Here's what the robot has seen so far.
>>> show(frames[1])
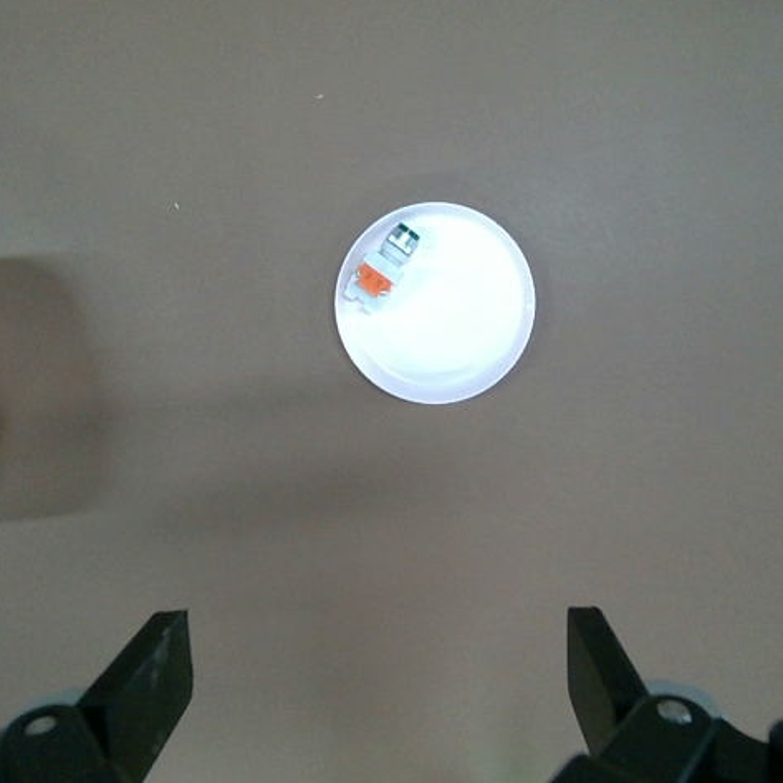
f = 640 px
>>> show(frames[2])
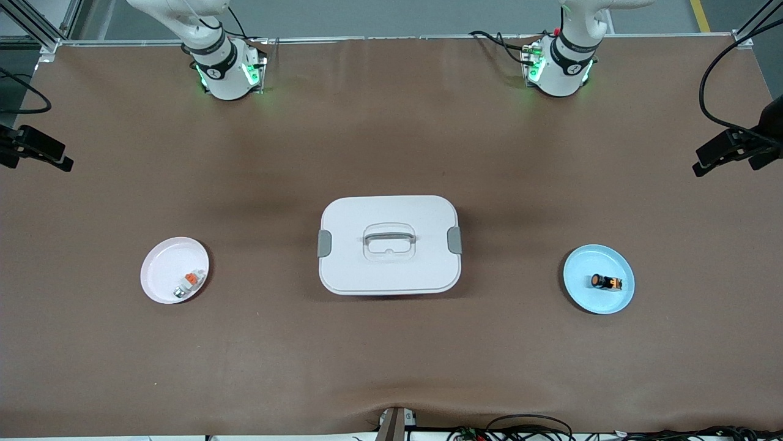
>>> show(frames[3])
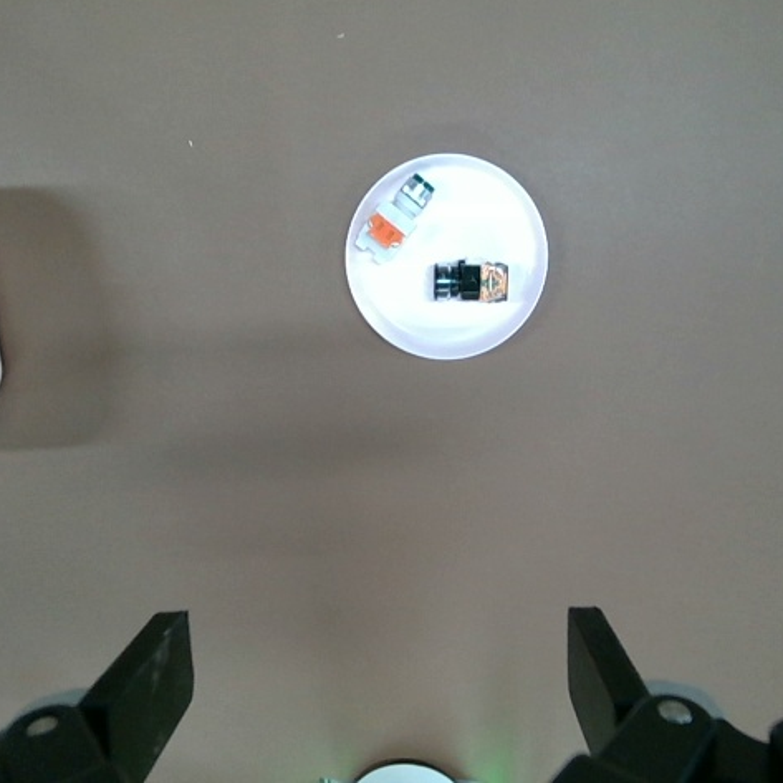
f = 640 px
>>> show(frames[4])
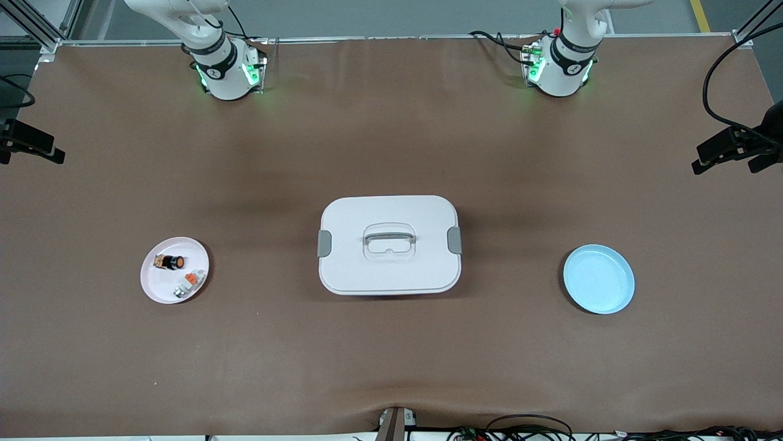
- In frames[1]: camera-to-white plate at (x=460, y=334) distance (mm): 606
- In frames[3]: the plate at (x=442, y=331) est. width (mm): 185
